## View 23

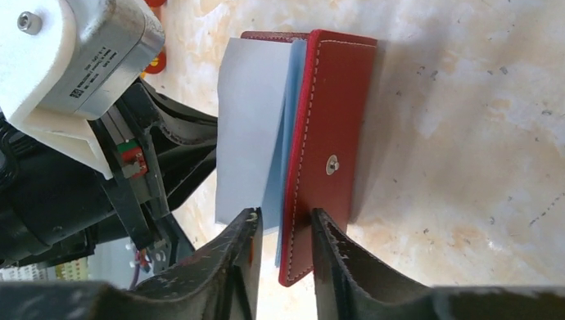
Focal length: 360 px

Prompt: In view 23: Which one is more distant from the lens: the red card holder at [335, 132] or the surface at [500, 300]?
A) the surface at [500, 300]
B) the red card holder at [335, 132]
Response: B

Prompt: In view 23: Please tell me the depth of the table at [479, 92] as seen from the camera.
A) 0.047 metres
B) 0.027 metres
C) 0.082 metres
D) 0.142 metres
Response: D

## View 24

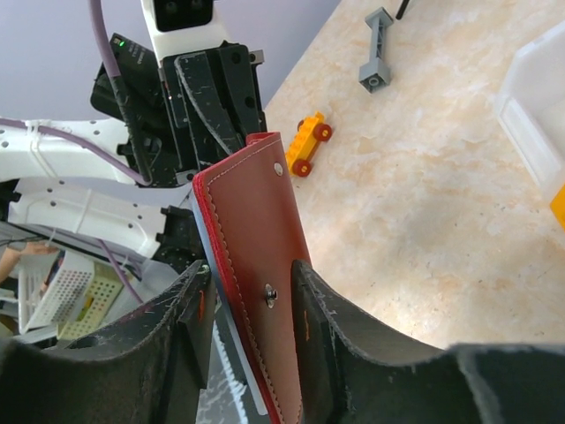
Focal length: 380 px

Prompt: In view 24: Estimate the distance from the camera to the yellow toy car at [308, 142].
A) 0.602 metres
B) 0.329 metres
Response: A

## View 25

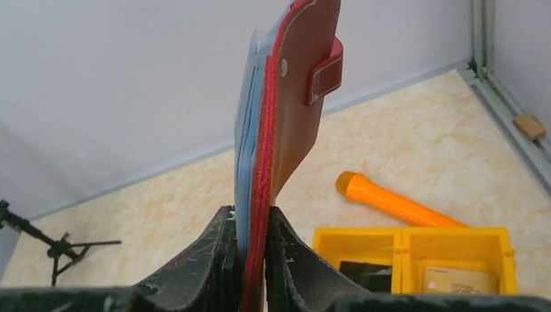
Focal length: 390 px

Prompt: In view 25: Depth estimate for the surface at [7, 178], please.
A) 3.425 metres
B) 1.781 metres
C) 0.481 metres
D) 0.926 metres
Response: D

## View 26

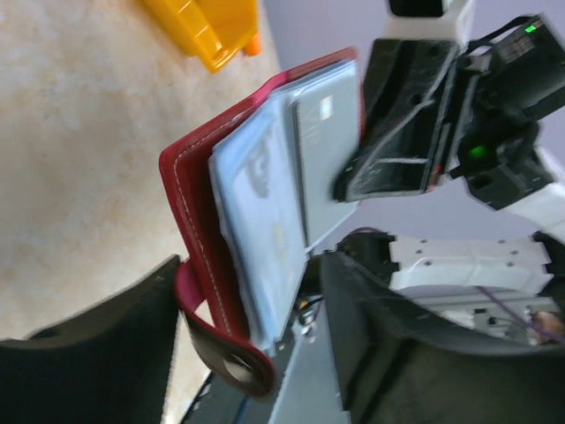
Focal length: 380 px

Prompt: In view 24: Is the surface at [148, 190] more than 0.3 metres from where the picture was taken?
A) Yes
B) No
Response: A

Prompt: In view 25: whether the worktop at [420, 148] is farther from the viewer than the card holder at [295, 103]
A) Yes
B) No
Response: A

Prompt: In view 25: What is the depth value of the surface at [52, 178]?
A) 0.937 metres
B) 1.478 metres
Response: A

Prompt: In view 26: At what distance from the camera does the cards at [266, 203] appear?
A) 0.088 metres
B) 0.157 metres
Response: B

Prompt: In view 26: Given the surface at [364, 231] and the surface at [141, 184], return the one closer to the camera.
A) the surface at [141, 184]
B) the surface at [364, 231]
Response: A

